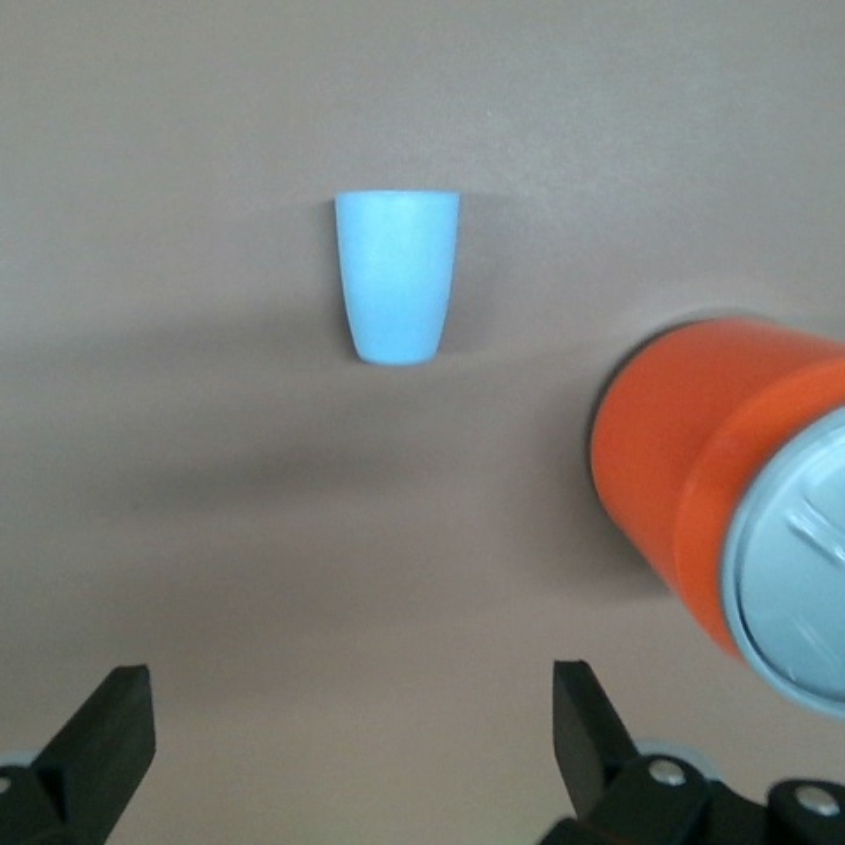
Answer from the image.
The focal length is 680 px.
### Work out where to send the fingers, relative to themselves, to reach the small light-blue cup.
0.5 inches to the right / 5.6 inches up / 9.8 inches forward

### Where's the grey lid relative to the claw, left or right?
right

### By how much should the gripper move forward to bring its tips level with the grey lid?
~5.4 inches

